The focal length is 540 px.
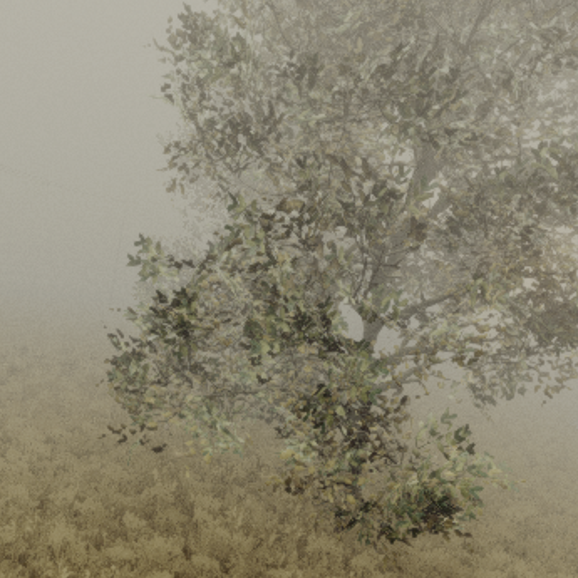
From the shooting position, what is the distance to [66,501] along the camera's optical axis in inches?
370

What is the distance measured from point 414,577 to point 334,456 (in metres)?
3.40

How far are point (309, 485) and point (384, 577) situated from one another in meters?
2.31

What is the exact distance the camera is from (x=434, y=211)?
441 inches

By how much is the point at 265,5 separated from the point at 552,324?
7617mm

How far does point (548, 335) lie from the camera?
944cm

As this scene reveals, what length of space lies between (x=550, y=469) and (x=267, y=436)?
9412 millimetres

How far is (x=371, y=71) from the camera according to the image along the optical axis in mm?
6887

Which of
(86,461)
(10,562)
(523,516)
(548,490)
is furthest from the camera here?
(548,490)

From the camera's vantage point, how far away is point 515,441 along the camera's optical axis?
23.2 m

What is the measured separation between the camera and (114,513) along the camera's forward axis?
990 centimetres

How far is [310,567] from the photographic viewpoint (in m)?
8.77

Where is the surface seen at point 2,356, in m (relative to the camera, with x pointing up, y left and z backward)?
(-2.65, 11.15, -19.90)

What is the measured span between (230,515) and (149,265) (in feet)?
17.0

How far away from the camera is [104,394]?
1874cm

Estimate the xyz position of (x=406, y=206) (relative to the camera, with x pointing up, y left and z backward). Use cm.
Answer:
(119, -173, -832)

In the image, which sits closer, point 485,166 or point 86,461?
point 485,166

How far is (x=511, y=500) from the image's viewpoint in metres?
14.8

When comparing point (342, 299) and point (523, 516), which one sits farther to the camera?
point (523, 516)

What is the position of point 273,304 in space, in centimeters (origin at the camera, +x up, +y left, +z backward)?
(-23, 23, -728)

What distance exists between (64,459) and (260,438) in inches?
240

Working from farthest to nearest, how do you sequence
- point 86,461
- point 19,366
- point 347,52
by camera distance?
point 19,366 → point 86,461 → point 347,52

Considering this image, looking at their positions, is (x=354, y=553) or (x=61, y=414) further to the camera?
(x=61, y=414)
